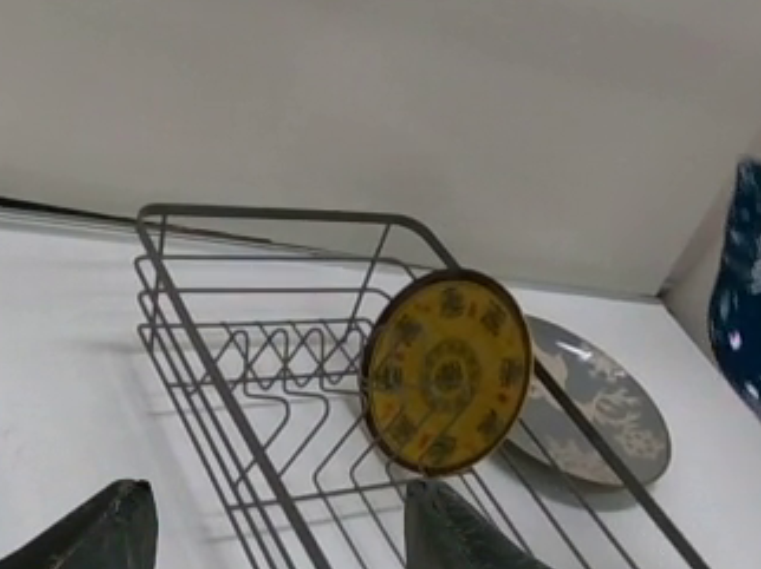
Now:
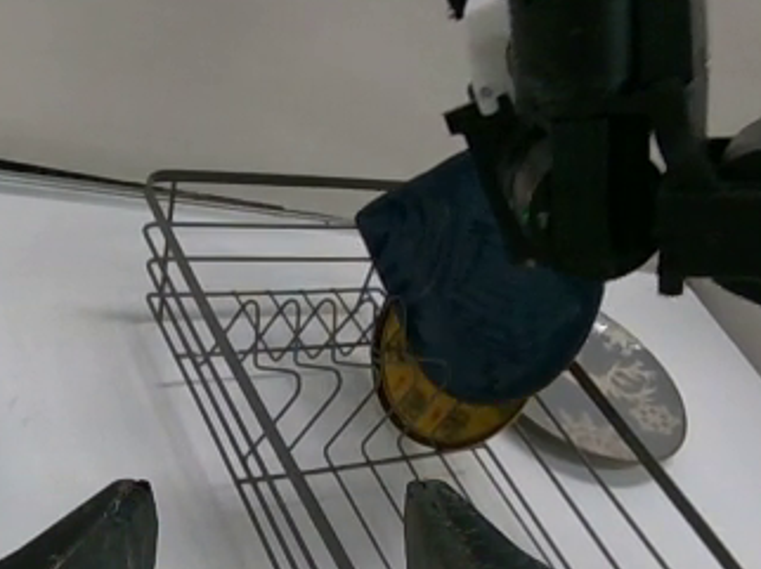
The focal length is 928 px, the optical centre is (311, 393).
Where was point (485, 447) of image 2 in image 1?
[472, 472]
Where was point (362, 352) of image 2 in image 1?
[350, 381]
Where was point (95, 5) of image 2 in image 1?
[87, 46]
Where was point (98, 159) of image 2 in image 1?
[89, 194]
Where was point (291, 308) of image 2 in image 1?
[280, 337]
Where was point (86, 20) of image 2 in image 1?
[77, 60]
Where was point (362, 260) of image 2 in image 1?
[349, 291]
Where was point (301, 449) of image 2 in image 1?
[291, 475]
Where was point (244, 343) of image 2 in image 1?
[234, 372]
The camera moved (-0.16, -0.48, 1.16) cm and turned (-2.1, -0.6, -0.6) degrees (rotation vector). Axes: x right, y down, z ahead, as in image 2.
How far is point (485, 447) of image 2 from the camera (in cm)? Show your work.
Match in image 1: (472, 472)
Lens distortion: small
Without the rotation = (472, 472) rotated by (2.1, 0.6, 0.6) degrees = (481, 440)
Shift in y = 440 - 447 = -7 px, too small to triangulate
Depth by eye ≈ 71.0 cm
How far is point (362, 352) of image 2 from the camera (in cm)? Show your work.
Match in image 1: (350, 381)
Lens distortion: small
Without the rotation = (350, 381) rotated by (2.1, 0.6, 0.6) degrees = (360, 347)
Shift in y = 347 - 352 = -5 px, too small to triangulate
Depth by eye ≈ 74.2 cm
